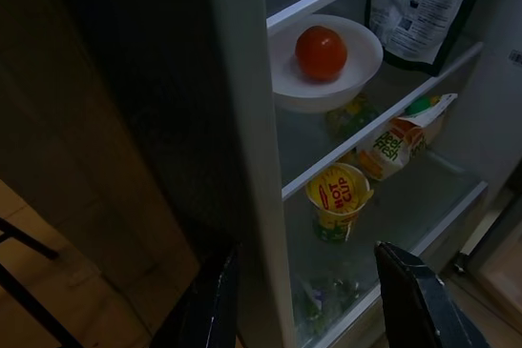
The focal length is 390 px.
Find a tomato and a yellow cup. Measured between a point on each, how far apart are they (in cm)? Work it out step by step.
Tomato: at (321, 51), depth ≈ 44.8 cm
Yellow cup: at (340, 191), depth ≈ 57.3 cm
Gap in the image plane ≈ 16.2 cm
Depth gap = 57.3 − 44.8 = 12.5 cm
Distance = √(gap in the image plane² + depth gap²) = √(16.2² + 12.5²) = 20.5 cm
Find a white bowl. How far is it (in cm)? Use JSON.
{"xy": [302, 94], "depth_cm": 42.2}
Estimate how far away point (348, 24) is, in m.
0.480
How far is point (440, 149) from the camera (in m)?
0.717
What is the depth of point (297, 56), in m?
0.464
